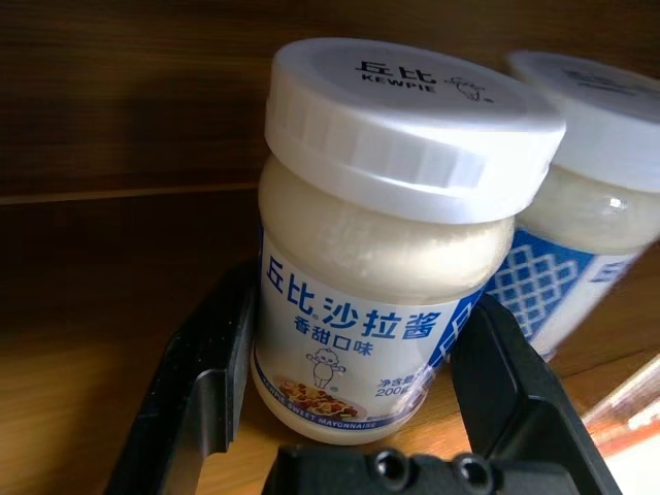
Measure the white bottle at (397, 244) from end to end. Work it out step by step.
Physical span ≈ 9.3 cm
Opposite edges: (370, 441), (424, 51)
Apparent span = √((424 − 370)² + (441 − 51)²) = 394 px
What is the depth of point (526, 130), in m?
0.060
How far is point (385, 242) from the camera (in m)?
0.065
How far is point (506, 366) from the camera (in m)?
0.075
